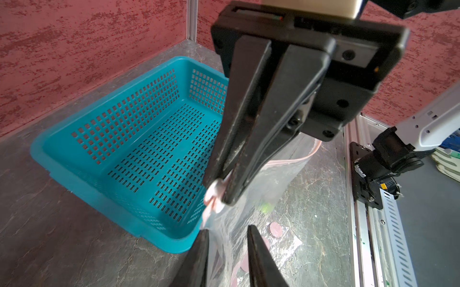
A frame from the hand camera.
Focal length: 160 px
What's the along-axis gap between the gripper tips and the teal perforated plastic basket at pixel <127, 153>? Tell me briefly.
0.236 metres or so.
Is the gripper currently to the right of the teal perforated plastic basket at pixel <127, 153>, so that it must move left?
yes
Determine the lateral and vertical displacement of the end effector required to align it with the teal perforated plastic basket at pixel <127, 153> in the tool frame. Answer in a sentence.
Move 0.217 metres to the left and 0.089 metres down.
